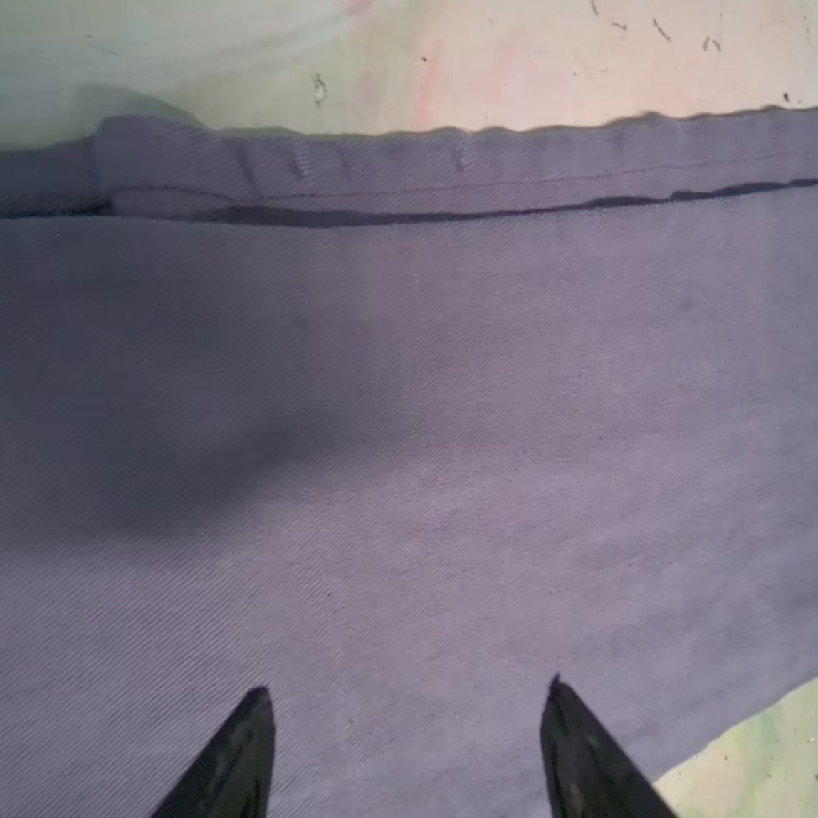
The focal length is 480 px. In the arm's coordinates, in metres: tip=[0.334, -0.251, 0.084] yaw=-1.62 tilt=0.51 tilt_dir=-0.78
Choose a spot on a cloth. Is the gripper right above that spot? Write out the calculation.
Cloth: pixel (388, 428)
Going straight down, the gripper lands at: (342, 553)
Offset right in the picture ≈ 0.016 m
Offset up in the picture ≈ 0.038 m
Picture right, in the arm's axes = (cos(yaw), sin(yaw)) = (cos(-1.62), sin(-1.62)) = (-0.049, -0.999)
Picture up, in the arm's axes = (-sin(yaw), cos(yaw)) = (0.999, -0.049)
Move = offset right × picture right + offset up × picture up = 0.016 × (-0.049, -0.999) + 0.038 × (0.999, -0.049) = (0.037, -0.018) m
Goal = tip + move = (0.334, -0.251) + (0.037, -0.018) = (0.371, -0.269) m
Distance to move = √(0.037² + (-0.018)²) = 0.041 m
Lined up (within 0.02 m)? 0.041 ≥ 0.02, so no
